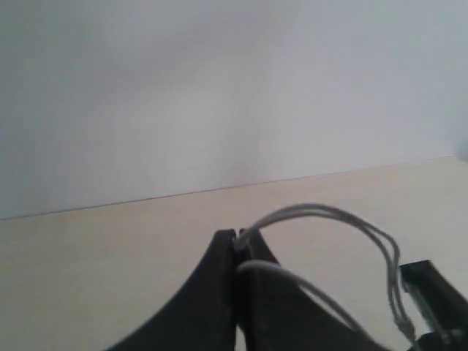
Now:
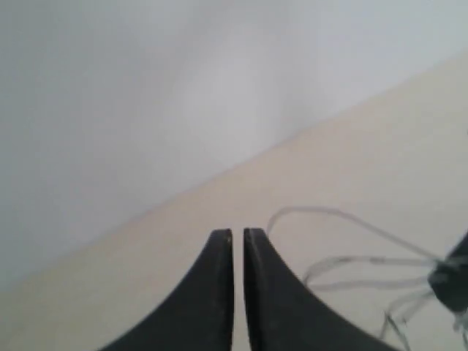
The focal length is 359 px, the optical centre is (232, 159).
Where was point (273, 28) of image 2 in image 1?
[246, 93]
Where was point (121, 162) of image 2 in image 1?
[31, 172]
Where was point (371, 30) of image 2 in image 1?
[332, 129]
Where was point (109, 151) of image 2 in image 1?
[21, 156]
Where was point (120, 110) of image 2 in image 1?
[53, 116]
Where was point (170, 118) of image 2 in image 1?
[107, 143]
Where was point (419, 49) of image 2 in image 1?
[367, 161]
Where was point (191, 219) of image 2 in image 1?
[89, 261]
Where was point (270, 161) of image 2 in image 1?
[199, 222]
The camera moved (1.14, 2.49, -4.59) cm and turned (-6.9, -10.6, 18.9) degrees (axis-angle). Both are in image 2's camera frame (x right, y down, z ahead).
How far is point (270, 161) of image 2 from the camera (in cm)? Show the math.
In image 1: (199, 222)
Lens distortion: small
Without the rotation = (199, 222) rotated by (6.9, 10.6, -18.9) degrees = (279, 175)
Disparity in y = 175 − 161 = 14 px
Pixels from centre = 175 − 159 = 16 px
Depth = (focal length × move down − pixels from centre × move ahead) ÷ disparity = (359 × 2.49 − 16 × (-4.59)) ÷ 14 = (893.91 − (-73.44)) ÷ 14 = 967.35 ÷ 14 = 69.1 cm
